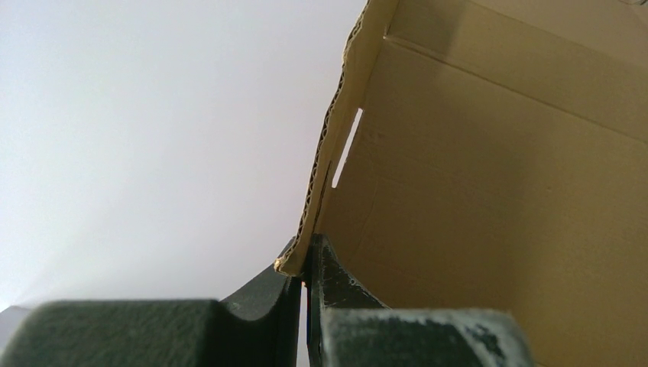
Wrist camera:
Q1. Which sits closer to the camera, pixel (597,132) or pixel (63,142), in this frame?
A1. pixel (597,132)

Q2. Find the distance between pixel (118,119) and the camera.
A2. 53cm

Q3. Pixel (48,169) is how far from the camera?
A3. 53cm

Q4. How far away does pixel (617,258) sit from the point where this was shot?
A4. 24cm

